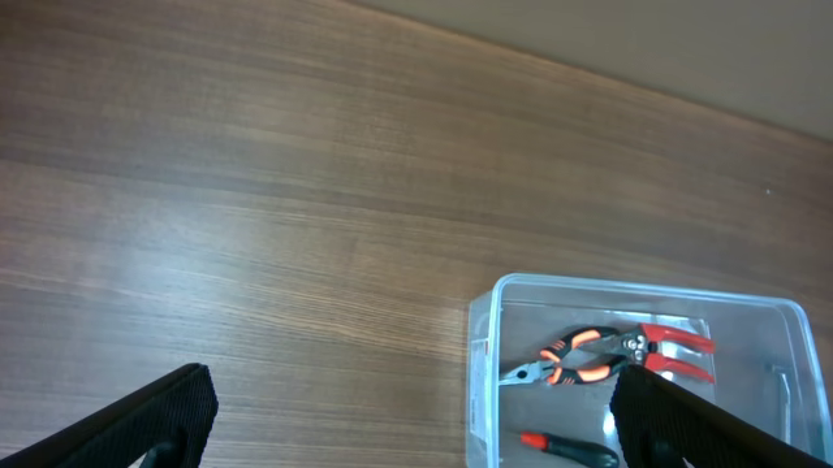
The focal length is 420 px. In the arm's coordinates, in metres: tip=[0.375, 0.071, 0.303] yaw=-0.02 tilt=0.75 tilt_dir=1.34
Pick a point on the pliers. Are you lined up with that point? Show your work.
Pliers: at (631, 345)
Going straight down, the gripper lands at: (353, 359)
Offset right in the image ≈ 0.284 m
Offset up in the image ≈ 0.015 m
Image right, in the arm's axes = (cos(yaw), sin(yaw)) = (cos(-0.02), sin(-0.02)) = (1.000, -0.020)
Image up, in the arm's axes = (-sin(yaw), cos(yaw)) = (0.020, 1.000)
Move = offset right × image right + offset up × image up = 0.284 × (1.000, -0.020) + 0.015 × (0.020, 1.000) = (0.284, 0.009) m
Target = tip + move = (0.375, 0.071) + (0.284, 0.009) = (0.659, 0.080) m
Distance to move = √(0.284² + 0.009²) = 0.284 m
Lined up (within 0.02 m)? 0.284 ≥ 0.02, so no
